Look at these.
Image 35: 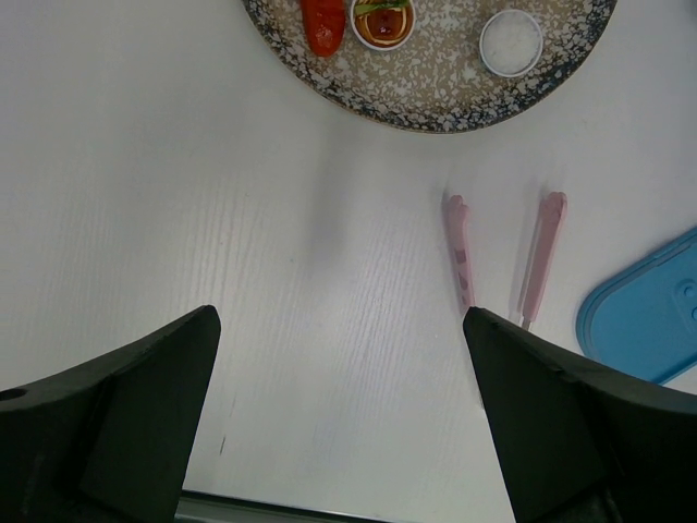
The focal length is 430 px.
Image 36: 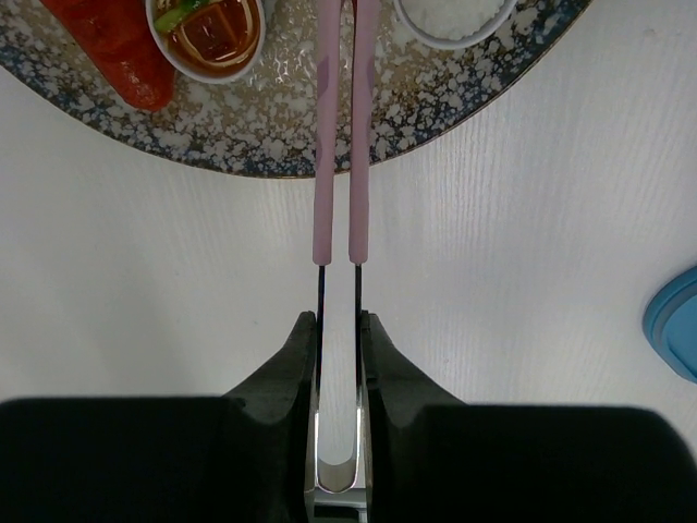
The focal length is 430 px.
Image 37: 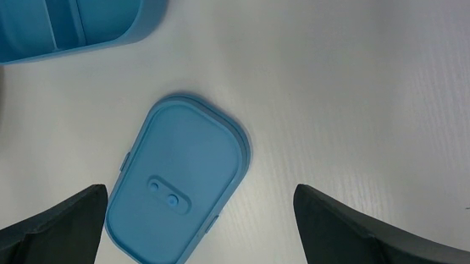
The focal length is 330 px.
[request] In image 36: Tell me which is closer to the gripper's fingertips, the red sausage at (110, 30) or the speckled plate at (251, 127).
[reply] speckled plate
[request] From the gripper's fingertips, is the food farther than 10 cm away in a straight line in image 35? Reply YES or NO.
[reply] YES
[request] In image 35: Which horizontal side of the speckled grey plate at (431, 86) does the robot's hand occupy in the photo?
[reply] left
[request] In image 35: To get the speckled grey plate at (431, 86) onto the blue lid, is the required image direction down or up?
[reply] down
